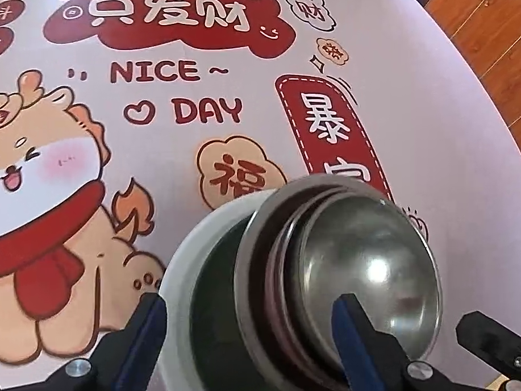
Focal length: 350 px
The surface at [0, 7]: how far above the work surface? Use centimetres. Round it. 0
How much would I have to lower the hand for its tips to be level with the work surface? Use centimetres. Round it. 13
